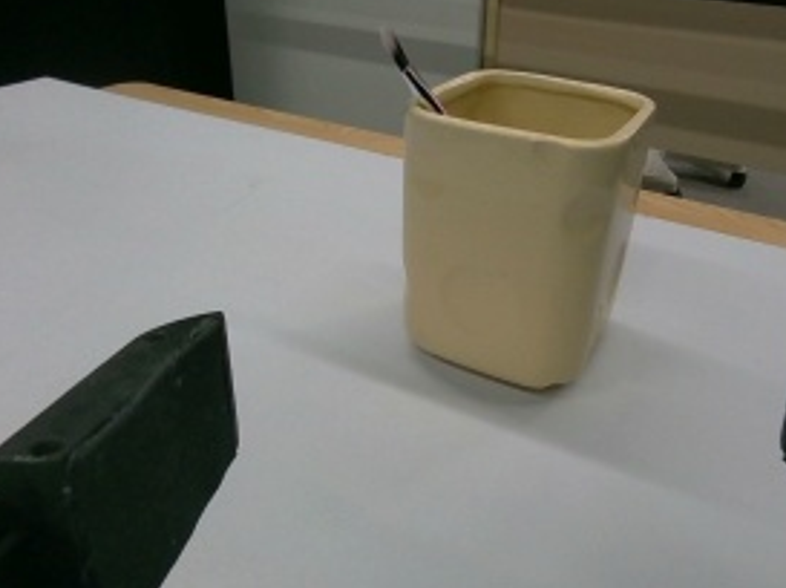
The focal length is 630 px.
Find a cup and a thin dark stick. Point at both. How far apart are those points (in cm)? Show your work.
Cup: at (522, 226), depth ≈ 21.6 cm
Thin dark stick: at (410, 73), depth ≈ 22.0 cm
Difference across the image ≈ 6.7 cm
Depth difference = 22.0 - 21.6 = 0.4 cm
Total distance = √(difference across the image² + depth difference²) = √(6.7² + 0.4²) = 6.7 cm
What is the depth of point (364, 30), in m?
1.58
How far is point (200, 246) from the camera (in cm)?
35.5
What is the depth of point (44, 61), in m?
1.25
